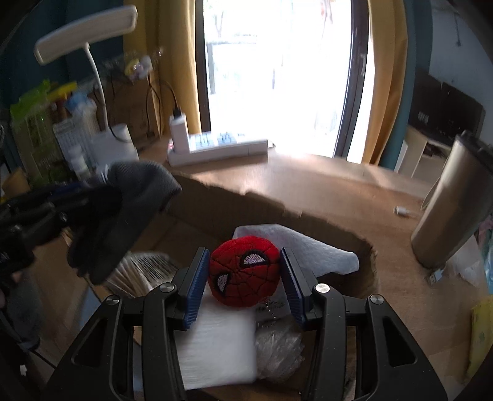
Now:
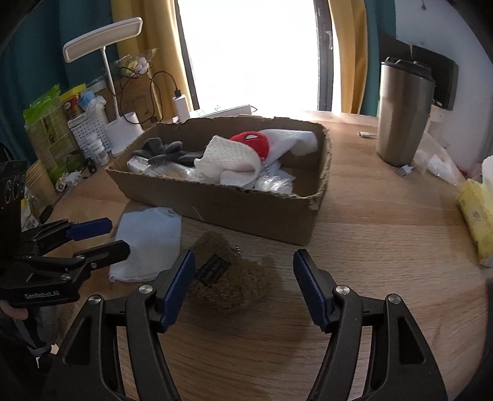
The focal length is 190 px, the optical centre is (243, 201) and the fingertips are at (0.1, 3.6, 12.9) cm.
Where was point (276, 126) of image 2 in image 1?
[303, 228]
